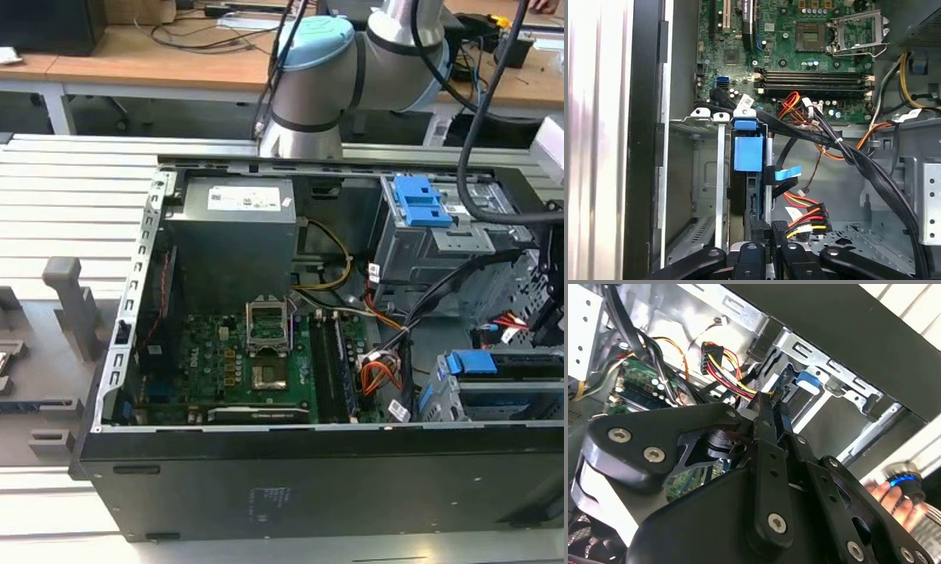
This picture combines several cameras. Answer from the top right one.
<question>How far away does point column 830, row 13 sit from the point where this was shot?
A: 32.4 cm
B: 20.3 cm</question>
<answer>A</answer>
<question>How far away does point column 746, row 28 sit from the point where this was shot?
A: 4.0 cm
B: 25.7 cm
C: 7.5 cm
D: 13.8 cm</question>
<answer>B</answer>
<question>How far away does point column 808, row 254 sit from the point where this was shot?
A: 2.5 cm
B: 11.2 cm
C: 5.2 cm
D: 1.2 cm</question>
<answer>B</answer>
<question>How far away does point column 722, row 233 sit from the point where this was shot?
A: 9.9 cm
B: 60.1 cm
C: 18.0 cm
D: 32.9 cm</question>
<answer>C</answer>
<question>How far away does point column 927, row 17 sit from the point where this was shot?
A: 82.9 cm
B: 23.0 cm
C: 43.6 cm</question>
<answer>B</answer>
